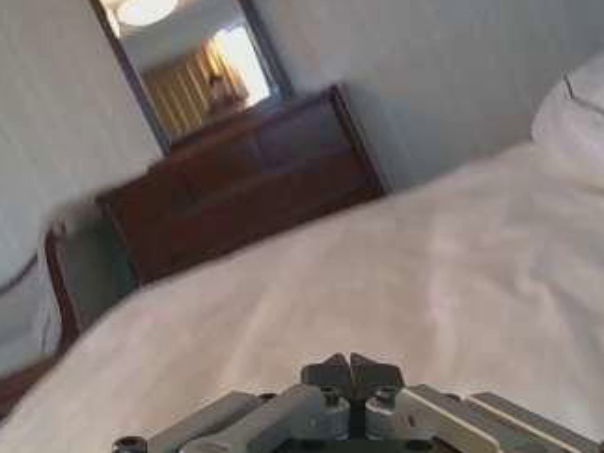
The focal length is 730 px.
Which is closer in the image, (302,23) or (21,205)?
(302,23)

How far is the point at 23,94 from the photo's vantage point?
141.62 inches

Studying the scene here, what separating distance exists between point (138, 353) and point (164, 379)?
0.184 meters

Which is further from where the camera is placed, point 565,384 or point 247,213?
point 247,213

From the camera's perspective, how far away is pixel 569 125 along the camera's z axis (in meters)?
1.177

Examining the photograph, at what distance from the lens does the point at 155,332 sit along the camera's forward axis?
4.007ft

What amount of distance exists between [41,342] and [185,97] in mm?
1284

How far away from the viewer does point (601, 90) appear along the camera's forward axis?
1107mm

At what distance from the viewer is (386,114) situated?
342.2cm

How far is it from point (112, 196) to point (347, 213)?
1901 millimetres

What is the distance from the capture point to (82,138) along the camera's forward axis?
3.609 m

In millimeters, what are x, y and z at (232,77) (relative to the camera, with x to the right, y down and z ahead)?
(-328, -704, 3435)

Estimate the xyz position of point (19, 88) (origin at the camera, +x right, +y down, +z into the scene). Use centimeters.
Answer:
(-138.8, -68.1, 359.1)

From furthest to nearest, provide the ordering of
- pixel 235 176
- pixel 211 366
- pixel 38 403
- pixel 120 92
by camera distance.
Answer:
pixel 120 92
pixel 235 176
pixel 38 403
pixel 211 366

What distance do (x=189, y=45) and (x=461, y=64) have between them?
1.270 meters

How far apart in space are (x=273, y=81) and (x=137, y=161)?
0.795m

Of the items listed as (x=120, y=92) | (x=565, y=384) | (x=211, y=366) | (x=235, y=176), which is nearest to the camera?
(x=565, y=384)

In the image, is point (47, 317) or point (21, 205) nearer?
point (47, 317)

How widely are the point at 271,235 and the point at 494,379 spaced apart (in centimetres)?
257.9

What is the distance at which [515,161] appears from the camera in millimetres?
1333

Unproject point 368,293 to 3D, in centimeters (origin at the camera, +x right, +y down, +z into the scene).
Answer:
(8.5, 8.5, 93.5)

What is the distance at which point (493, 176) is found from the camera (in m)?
1.310

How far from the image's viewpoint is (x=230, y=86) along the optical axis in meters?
3.447
